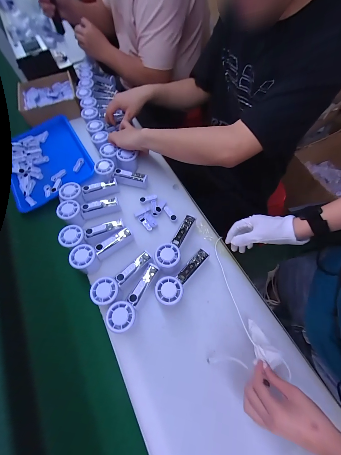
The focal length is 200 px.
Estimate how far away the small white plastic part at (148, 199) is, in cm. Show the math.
Edge pixels: (139, 201), (157, 196)
Actual size ~ 5.0 cm
Size in pixels = sqrt((157 - 139)**2 + (201 - 196)**2) = 19 px
Depth = focal length * actual size / size in pixels = 200 * 5.0 / 19 = 52.6 cm
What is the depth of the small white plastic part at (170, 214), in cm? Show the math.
Edge pixels: (165, 206), (175, 221)
Actual size ~ 5.1 cm
Size in pixels = sqrt((175 - 165)**2 + (221 - 206)**2) = 18 px
Depth = focal length * actual size / size in pixels = 200 * 5.1 / 18 = 56.7 cm
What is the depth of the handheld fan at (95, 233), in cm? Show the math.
Edge pixels: (57, 237), (125, 226)
Actual size ~ 17.1 cm
Size in pixels = sqrt((125 - 57)**2 + (237 - 226)**2) = 69 px
Depth = focal length * actual size / size in pixels = 200 * 17.1 / 69 = 49.6 cm
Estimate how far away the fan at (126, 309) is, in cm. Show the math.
Edge pixels: (150, 263), (116, 333)
Actual size ~ 16.6 cm
Size in pixels = sqrt((150 - 116)**2 + (333 - 263)**2) = 78 px
Depth = focal length * actual size / size in pixels = 200 * 16.6 / 78 = 42.6 cm
